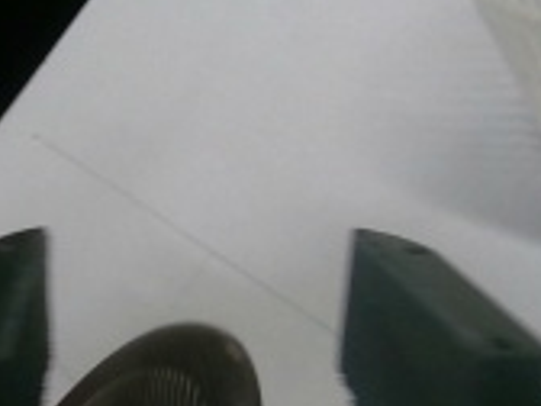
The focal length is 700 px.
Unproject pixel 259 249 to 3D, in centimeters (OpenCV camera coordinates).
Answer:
(-0.6, 2.1, 32.3)

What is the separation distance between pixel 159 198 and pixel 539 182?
18.2cm

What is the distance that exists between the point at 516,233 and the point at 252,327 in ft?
0.354

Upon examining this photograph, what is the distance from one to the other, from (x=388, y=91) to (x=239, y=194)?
8.1cm

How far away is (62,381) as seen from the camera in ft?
1.115

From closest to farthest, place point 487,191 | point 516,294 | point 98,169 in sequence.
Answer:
point 516,294
point 487,191
point 98,169

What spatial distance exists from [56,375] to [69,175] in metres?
0.133

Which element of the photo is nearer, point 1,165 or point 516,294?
point 516,294

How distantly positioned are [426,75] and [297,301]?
113mm

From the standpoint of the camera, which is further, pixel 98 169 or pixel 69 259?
pixel 98 169

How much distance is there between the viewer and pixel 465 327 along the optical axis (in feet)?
0.265

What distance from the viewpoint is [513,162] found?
284mm

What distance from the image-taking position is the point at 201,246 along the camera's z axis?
0.341 metres

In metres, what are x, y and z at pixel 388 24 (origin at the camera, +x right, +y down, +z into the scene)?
(0.052, -0.083, 0.351)

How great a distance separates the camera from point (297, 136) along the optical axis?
1.135 feet

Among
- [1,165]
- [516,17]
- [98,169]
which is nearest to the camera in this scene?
[516,17]

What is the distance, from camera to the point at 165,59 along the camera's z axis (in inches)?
16.90

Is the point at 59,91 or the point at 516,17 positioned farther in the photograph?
the point at 59,91

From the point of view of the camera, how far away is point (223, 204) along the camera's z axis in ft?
1.140

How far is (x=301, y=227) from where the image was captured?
1.042 ft

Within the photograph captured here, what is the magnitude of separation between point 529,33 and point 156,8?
307 mm

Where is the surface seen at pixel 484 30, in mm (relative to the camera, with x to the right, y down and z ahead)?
(87, -72, 322)

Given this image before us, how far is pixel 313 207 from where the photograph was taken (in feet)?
1.049
